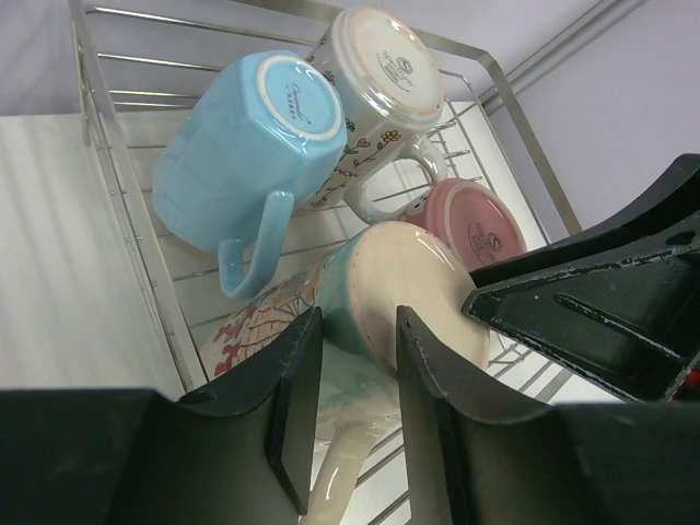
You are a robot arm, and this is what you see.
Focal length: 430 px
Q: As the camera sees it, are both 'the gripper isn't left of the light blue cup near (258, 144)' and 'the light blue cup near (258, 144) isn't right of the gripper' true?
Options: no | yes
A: yes
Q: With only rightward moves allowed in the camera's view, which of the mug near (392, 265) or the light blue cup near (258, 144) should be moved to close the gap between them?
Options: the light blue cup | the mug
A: the light blue cup
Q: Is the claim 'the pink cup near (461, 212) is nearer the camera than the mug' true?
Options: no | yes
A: no
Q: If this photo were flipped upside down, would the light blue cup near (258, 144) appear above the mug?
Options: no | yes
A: no
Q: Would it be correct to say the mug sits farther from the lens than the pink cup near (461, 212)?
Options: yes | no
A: no
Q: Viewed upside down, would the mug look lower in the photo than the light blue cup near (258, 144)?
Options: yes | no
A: no
